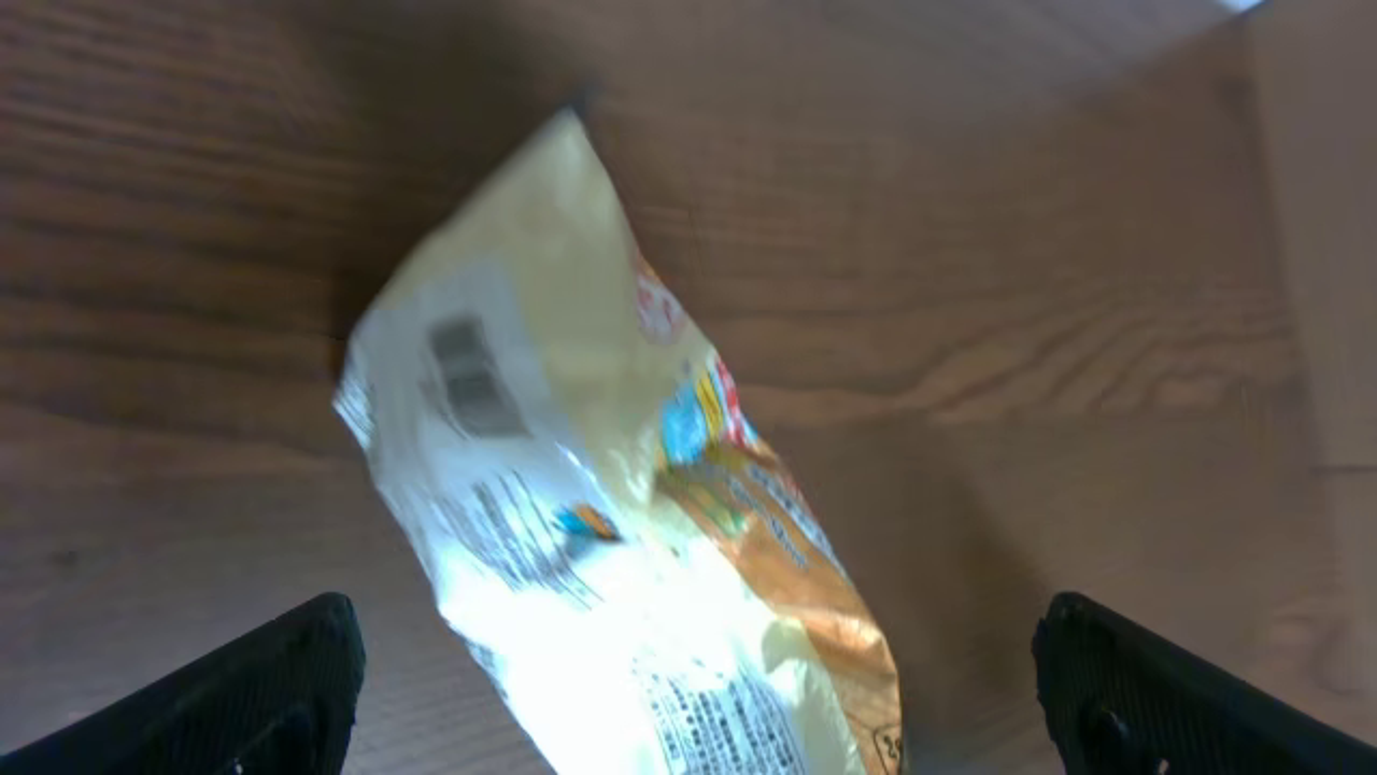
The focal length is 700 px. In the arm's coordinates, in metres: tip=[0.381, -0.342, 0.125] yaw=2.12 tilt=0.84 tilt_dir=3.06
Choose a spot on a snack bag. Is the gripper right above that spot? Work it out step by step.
Snack bag: pixel (648, 599)
Where the gripper would land: (518, 594)
Gap right in the picture: about 0.022 m
Gap up in the picture: about -0.001 m
Picture right, in the arm's axes = (cos(yaw), sin(yaw)) = (cos(2.12), sin(2.12)) = (-0.522, 0.853)
Picture up, in the arm's axes = (-sin(yaw), cos(yaw)) = (-0.853, -0.522)
Move = gap right * picture right + gap up * picture up = 0.022 * (-0.522, 0.853) + (-0.001) * (-0.853, -0.522) = (-0.011, 0.019) m
New position = tip + move = (0.381, -0.342) + (-0.011, 0.019) = (0.370, -0.323) m
Length of the move = sqrt((-0.011)^2 + 0.019^2) = 0.022 m
Lined up (within 0.02 m)? 0.022 >= 0.02, so no
